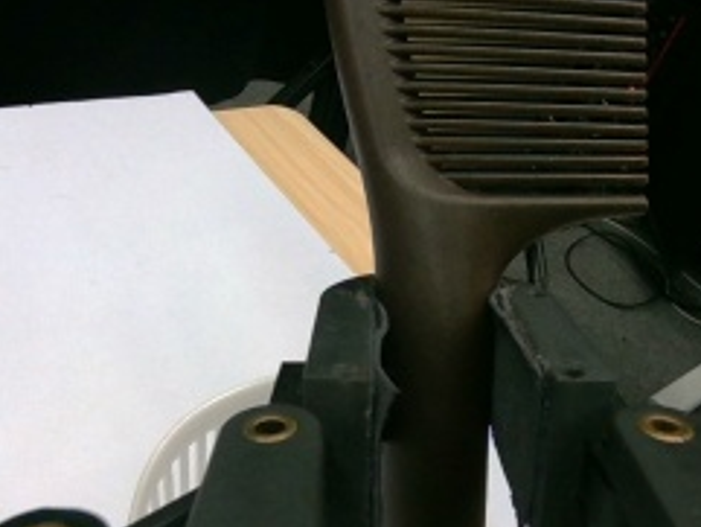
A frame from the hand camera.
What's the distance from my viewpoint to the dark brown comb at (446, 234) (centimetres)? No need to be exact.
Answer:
9 cm
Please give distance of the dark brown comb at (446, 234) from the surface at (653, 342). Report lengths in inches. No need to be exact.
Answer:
60 in
